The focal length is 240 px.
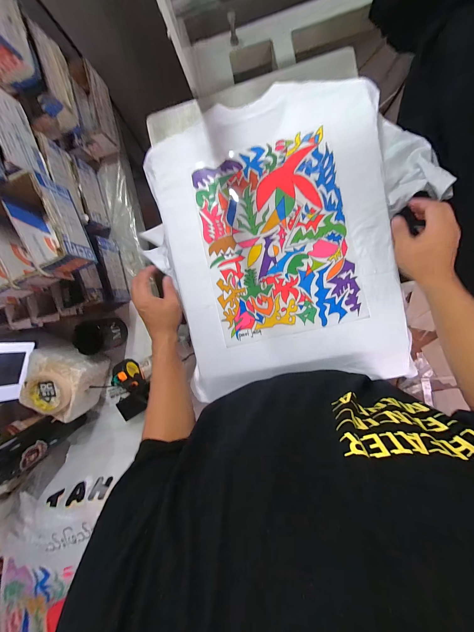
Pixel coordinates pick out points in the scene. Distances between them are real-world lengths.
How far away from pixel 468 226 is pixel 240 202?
42.2 cm

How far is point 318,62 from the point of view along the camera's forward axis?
16.68 inches

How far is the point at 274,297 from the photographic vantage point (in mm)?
457

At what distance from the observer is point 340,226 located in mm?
431

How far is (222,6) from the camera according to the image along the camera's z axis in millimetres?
502

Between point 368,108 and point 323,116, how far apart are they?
0.073 meters

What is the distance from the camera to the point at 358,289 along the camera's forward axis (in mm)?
437

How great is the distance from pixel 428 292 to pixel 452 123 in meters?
0.314

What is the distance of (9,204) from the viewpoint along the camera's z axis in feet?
1.298

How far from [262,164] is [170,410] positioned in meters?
0.466

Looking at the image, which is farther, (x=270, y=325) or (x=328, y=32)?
(x=328, y=32)

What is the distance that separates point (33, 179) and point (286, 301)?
0.463 metres

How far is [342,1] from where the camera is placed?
49.2cm

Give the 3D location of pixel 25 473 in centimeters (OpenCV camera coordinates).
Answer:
(-59.4, 44.2, 67.3)

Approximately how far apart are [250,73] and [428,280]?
58.1cm

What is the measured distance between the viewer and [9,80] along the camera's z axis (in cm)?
41.9

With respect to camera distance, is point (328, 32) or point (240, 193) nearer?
point (240, 193)

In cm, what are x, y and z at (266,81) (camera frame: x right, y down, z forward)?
(5.3, -42.7, 43.5)

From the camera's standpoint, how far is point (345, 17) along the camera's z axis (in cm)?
50.2

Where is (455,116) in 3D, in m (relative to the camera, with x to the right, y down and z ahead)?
(0.377, -0.345, 0.412)
